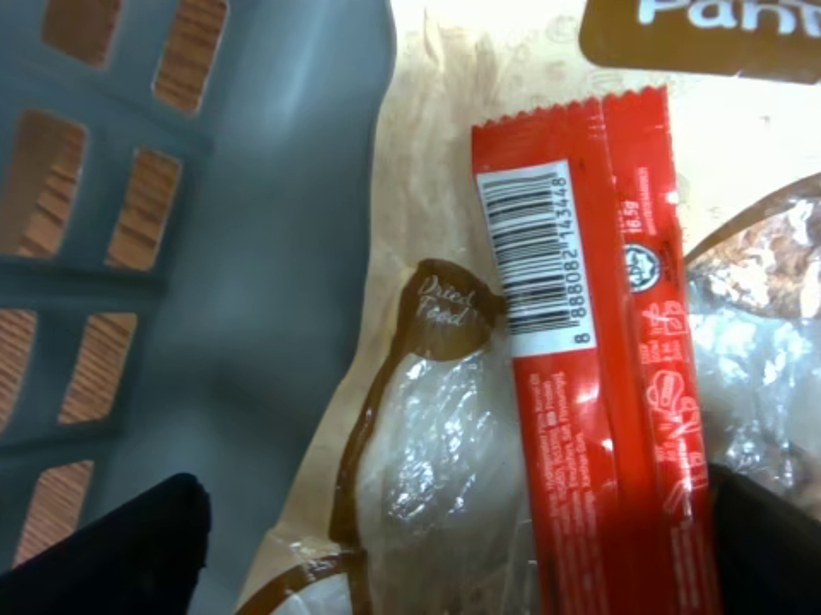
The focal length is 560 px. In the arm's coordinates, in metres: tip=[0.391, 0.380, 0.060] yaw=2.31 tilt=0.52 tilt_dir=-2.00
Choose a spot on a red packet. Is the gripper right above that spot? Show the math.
Red packet: pixel (614, 571)
Spot straight below the gripper: (453, 495)
Gap right in the picture ~ 0.028 m
Gap up in the picture ~ -0.006 m
Picture right, in the arm's axes = (cos(yaw), sin(yaw)) = (cos(2.31), sin(2.31)) = (-0.674, 0.739)
Picture up, in the arm's axes = (-sin(yaw), cos(yaw)) = (-0.739, -0.674)
Move = gap right * picture right + gap up * picture up = 0.028 * (-0.674, 0.739) + (-0.006) * (-0.739, -0.674) = (-0.014, 0.025) m
Goal = tip + move = (0.391, 0.380) + (-0.014, 0.025) = (0.377, 0.405) m
Distance to move = sqrt((-0.014)**2 + 0.025**2) = 0.029 m
Lined up (within 0.02 m)? 0.029 >= 0.02, so no
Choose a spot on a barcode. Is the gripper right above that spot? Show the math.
Barcode: pixel (527, 197)
Spot straight below the gripper: (453, 495)
Gap right in the picture ~ 0.015 m
Gap up in the picture ~ 0.050 m
Picture right, in the arm's axes = (cos(yaw), sin(yaw)) = (cos(2.31), sin(2.31)) = (-0.674, 0.739)
Picture up, in the arm's axes = (-sin(yaw), cos(yaw)) = (-0.739, -0.674)
Move = gap right * picture right + gap up * picture up = 0.015 * (-0.674, 0.739) + 0.050 * (-0.739, -0.674) = (-0.047, -0.023) m
Goal = tip + move = (0.391, 0.380) + (-0.047, -0.023) = (0.344, 0.357) m
Distance to move = sqrt((-0.047)**2 + (-0.023)**2) = 0.052 m
Lined up (within 0.02 m)? 0.052 >= 0.02, so no
